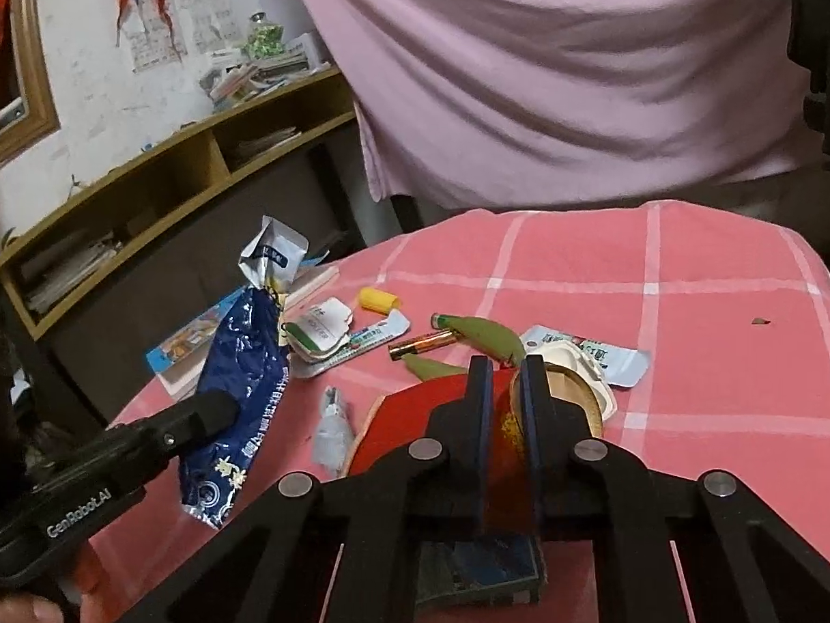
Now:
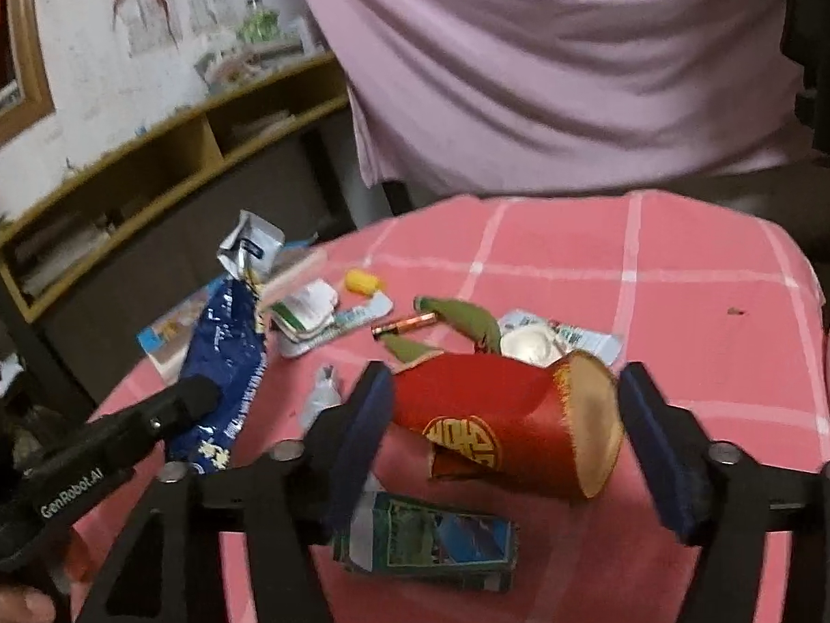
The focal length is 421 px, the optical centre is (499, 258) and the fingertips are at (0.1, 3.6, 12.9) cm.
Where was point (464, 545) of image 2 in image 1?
[486, 567]
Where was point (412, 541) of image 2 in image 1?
[429, 571]
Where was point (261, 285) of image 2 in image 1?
[284, 295]
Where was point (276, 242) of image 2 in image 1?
[300, 250]
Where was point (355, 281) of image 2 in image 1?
[369, 299]
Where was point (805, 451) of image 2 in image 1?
out of view
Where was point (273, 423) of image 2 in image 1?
[288, 446]
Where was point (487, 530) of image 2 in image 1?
[506, 547]
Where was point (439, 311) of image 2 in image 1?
[458, 329]
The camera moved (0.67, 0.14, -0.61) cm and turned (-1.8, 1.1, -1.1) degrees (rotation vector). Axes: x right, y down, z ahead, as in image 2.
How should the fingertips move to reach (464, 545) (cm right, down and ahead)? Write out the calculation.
Match in image 1: (486, 567)
Lens distortion: too large to triangulate
Depth by eye ~ 11.2 cm
Right of the camera ~ -1.1 cm
Down from the camera ~ 9.2 cm
Offset = (right, down, depth) - fingertips = (-1.1, 9.2, 11.2) - (0.1, 3.6, 12.9) = (-1.2, 5.6, -1.7) cm
Would the fingertips close on that exact spot? no
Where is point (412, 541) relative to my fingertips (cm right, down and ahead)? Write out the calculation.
Match in image 1: (429, 571)
Lens distortion: too large to triangulate
Depth by eye ~ 11.5 cm
Right of the camera ~ -2.9 cm
Down from the camera ~ 9.4 cm
Offset = (right, down, depth) - fingertips = (-2.9, 9.4, 11.5) - (0.1, 3.6, 12.9) = (-3.0, 5.8, -1.4) cm
Would the fingertips close on that exact spot? no
